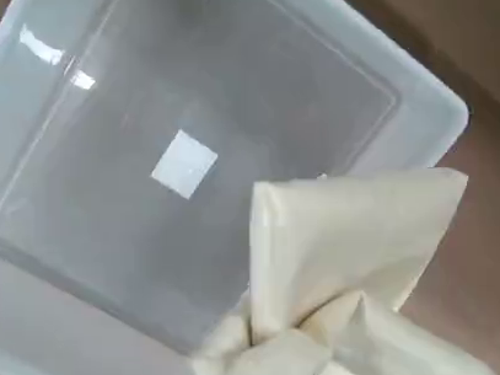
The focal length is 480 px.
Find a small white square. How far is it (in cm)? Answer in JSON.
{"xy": [186, 162], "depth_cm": 38.0}
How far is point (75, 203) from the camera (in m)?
0.385
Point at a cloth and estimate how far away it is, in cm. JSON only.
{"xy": [342, 246], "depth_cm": 17.4}
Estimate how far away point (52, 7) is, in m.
0.278
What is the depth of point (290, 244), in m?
0.158
